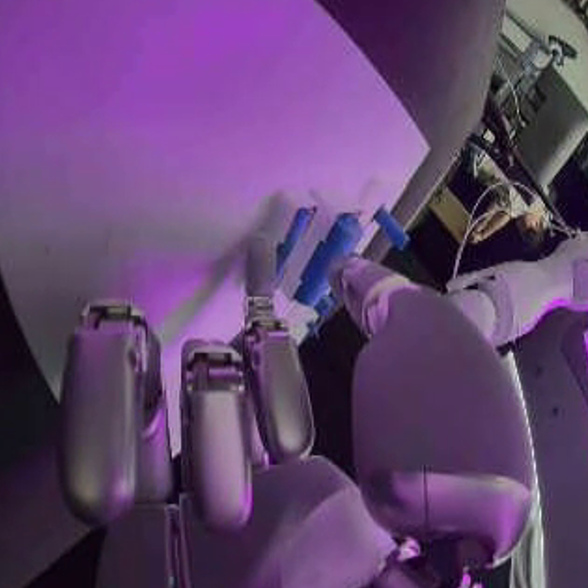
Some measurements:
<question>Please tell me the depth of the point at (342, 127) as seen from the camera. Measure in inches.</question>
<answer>approximately 4.9 in</answer>
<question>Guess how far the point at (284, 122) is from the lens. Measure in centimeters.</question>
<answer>approximately 9.4 cm</answer>
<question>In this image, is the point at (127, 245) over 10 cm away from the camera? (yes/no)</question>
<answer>no</answer>
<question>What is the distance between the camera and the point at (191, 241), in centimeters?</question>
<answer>approximately 9.7 cm</answer>
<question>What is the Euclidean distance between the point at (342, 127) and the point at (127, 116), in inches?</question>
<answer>approximately 4.2 in</answer>
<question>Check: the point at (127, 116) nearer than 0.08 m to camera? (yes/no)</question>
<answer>yes</answer>
